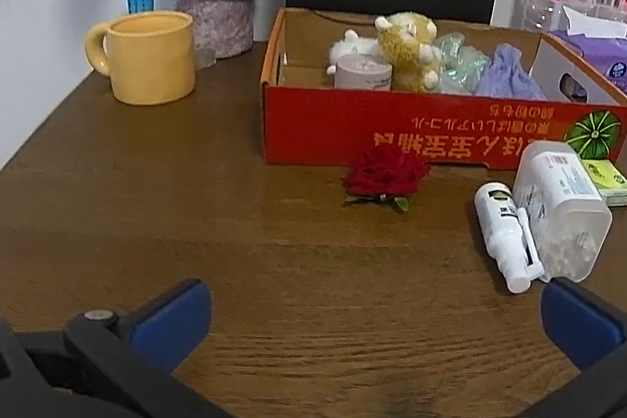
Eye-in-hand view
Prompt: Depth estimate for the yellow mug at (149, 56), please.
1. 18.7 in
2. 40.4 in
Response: 1.

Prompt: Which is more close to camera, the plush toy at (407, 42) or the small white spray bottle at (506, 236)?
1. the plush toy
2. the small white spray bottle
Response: 2.

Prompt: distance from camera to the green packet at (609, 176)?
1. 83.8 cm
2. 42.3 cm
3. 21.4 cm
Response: 2.

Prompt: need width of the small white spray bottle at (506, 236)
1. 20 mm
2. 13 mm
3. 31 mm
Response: 3.

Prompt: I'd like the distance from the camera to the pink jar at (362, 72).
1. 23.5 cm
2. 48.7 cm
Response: 2.

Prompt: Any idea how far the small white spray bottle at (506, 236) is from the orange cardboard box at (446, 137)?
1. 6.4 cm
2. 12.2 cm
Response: 2.

